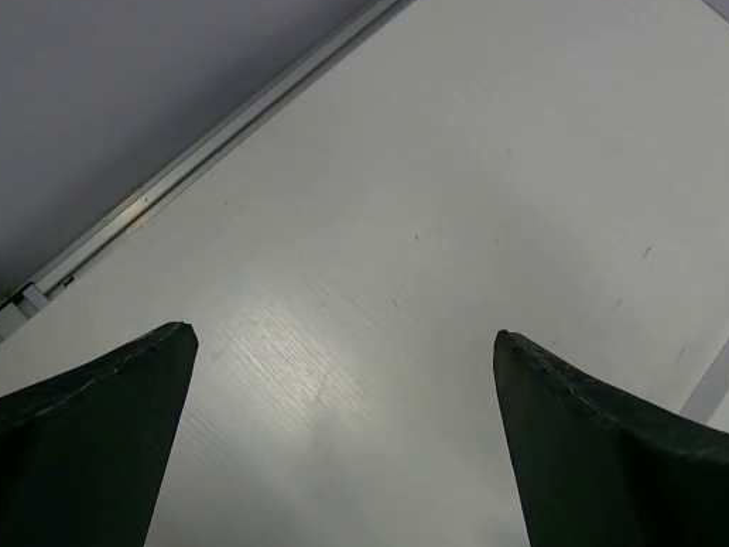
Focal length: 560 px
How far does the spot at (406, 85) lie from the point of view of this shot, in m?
0.467 metres.
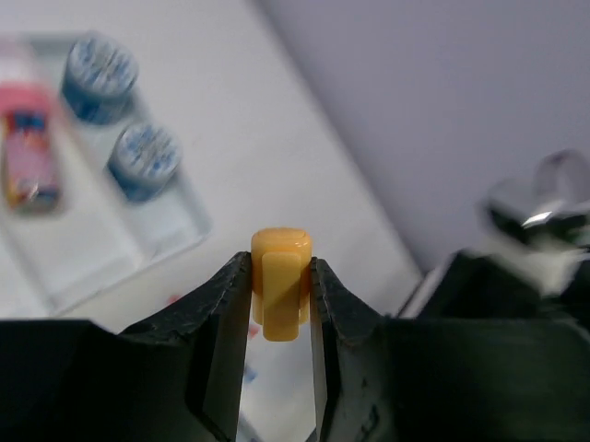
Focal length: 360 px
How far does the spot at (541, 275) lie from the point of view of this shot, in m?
0.262 metres.
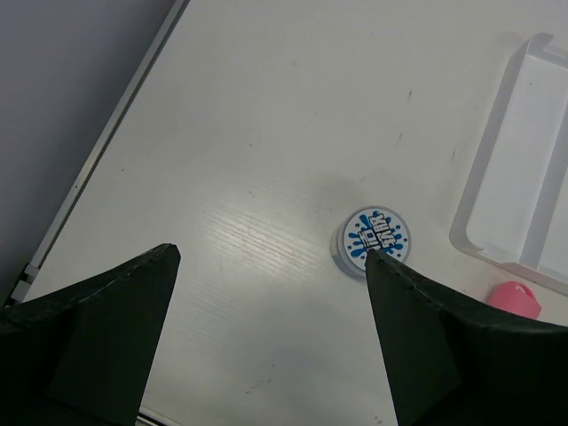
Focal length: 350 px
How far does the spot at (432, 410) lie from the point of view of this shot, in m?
0.083 metres.
